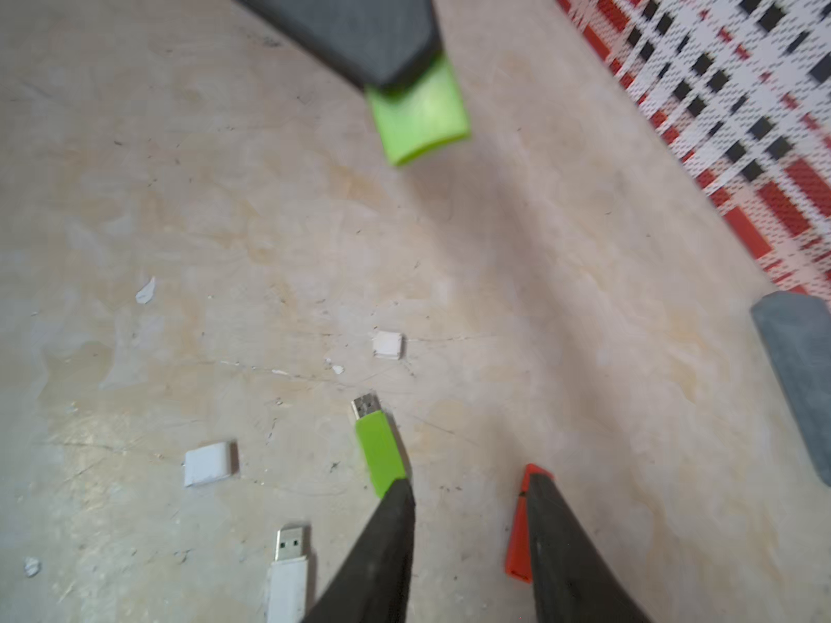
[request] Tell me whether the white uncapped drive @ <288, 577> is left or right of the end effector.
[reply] left
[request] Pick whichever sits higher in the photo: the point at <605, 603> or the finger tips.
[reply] the finger tips
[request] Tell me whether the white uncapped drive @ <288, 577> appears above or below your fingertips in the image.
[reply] below
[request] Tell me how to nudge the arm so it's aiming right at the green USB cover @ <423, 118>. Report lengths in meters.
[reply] left: 0.009m / up: 0.088m
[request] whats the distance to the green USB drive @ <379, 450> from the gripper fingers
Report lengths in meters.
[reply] 0.121m
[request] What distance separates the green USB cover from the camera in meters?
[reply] 0.069m
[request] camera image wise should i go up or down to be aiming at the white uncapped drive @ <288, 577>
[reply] down
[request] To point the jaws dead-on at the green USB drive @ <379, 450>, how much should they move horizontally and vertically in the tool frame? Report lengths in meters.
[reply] left: 0.052m / down: 0.071m
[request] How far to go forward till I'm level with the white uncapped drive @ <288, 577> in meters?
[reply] 0.033m
